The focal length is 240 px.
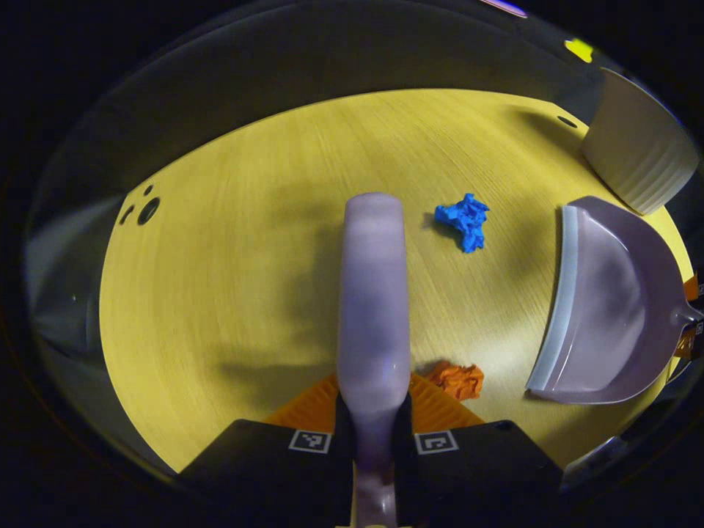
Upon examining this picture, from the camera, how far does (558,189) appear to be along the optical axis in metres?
0.169

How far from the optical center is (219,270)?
17.6 centimetres

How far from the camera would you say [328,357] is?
14.3 cm

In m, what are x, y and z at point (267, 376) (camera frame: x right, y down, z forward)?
(-0.061, 0.089, 0.141)

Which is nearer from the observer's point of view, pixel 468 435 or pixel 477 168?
pixel 468 435

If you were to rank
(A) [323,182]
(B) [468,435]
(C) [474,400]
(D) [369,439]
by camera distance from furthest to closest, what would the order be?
(A) [323,182] > (C) [474,400] > (D) [369,439] > (B) [468,435]

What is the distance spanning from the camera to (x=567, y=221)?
15.0 centimetres

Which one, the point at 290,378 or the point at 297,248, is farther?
the point at 297,248

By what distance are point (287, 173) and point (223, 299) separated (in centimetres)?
14.3

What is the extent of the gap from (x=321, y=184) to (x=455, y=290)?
14.9 centimetres

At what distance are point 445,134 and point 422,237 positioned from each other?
6.09 inches

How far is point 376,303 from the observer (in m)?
0.112

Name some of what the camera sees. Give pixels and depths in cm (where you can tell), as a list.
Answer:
- pale lilac broom (372,293): 11.4 cm
- blue paper wad (463,220): 15.9 cm
- bin (639,150)
- orange paper wad (459,380): 11.6 cm
- yellow desktop (217,293): 16.8 cm

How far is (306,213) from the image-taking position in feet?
0.612

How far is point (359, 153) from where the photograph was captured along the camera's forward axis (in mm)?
205

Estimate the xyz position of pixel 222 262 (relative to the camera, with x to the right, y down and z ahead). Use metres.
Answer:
(-0.110, -0.002, 0.179)

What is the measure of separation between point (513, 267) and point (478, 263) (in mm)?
32

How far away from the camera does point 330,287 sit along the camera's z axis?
161 mm
